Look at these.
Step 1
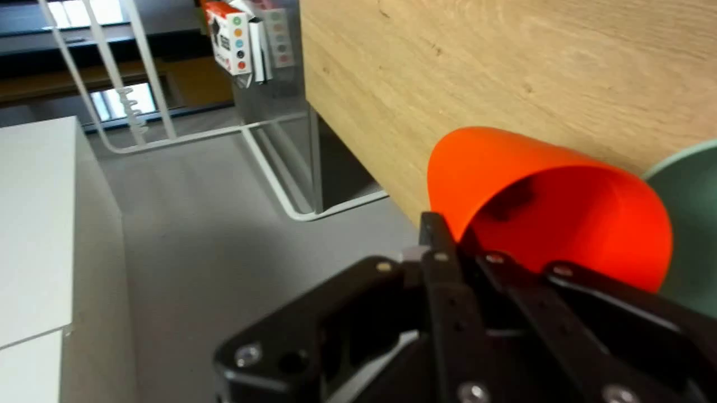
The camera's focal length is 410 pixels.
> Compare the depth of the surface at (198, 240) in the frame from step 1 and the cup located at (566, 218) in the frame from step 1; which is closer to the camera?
cup located at (566, 218) in the frame from step 1
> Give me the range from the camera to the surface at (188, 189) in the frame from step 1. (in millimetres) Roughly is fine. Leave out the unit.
1484
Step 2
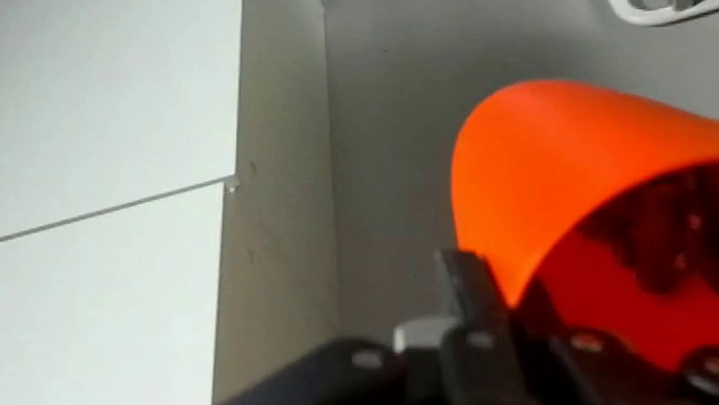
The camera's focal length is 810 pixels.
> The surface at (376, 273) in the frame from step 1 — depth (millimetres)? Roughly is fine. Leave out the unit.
116
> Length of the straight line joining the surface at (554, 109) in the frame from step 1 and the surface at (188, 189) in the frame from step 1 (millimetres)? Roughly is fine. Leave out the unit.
1396
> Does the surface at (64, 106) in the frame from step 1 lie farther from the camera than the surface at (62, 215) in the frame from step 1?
Yes.
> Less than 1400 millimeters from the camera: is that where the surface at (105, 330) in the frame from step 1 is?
Yes.
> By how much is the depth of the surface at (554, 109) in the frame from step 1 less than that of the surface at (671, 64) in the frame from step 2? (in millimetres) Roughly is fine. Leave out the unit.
803
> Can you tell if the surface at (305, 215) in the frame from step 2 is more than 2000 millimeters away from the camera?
No.
